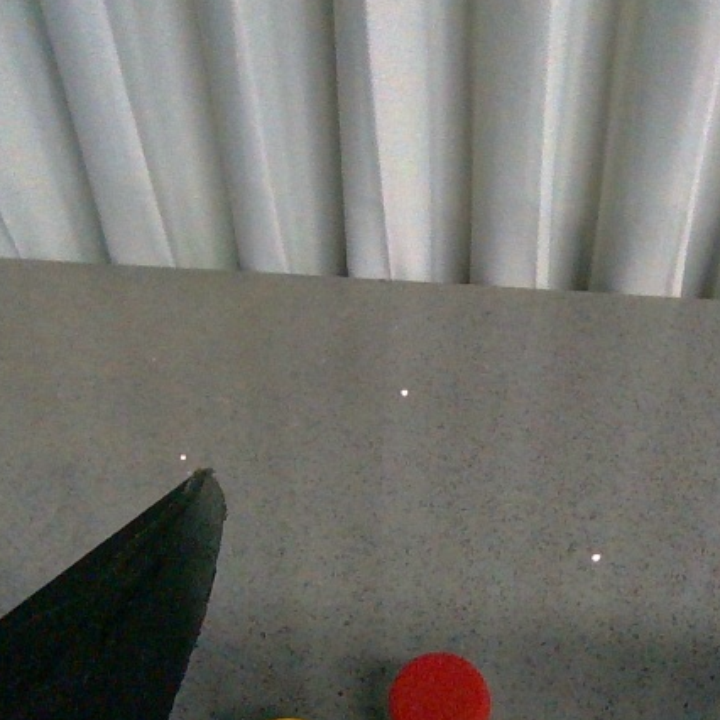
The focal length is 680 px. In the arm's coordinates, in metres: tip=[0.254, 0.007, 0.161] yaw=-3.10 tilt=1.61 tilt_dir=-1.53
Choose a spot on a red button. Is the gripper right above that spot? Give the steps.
Red button: at (438, 698)
Where the gripper would land: below the picture
Offset right in the picture ≈ -0.001 m
Offset up in the picture ≈ 0.077 m
Picture right, in the arm's axes = (cos(yaw), sin(yaw)) = (cos(-3.10), sin(-3.10)) = (-0.999, -0.042)
Picture up, in the arm's axes = (-sin(yaw), cos(yaw)) = (0.042, -0.999)
Move = offset right · picture right + offset up · picture up = -0.001 · (-0.999, -0.042) + 0.077 · (0.042, -0.999) = (0.004, -0.077) m
New position = tip + move = (0.254, 0.007) + (0.004, -0.077) = (0.258, -0.070) m
Distance to move = √(0.004² + (-0.077)²) = 0.077 m
Lined up (within 0.02 m)? 0.077 ≥ 0.02, so no
